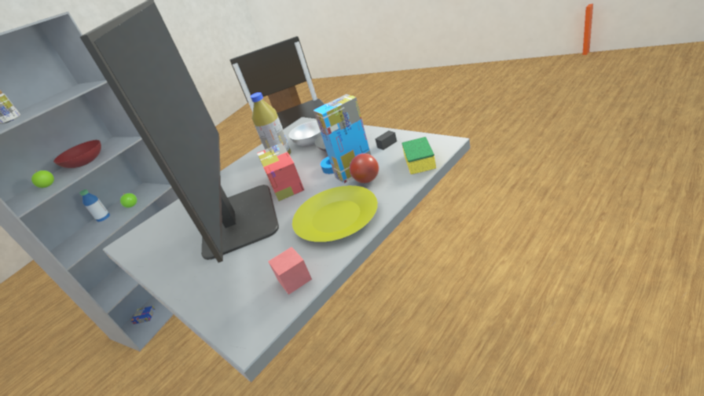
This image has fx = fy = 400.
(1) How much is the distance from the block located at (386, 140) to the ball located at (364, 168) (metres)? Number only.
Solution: 0.175
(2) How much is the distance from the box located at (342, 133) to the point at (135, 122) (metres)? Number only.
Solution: 0.460
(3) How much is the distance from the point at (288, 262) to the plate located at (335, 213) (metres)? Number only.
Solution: 0.190
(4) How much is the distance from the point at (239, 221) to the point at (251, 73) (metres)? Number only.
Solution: 1.679
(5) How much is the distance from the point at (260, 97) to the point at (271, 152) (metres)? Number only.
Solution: 0.164
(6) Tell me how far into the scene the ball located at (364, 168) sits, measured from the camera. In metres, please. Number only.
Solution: 0.866
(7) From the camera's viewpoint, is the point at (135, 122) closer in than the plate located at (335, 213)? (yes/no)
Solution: yes
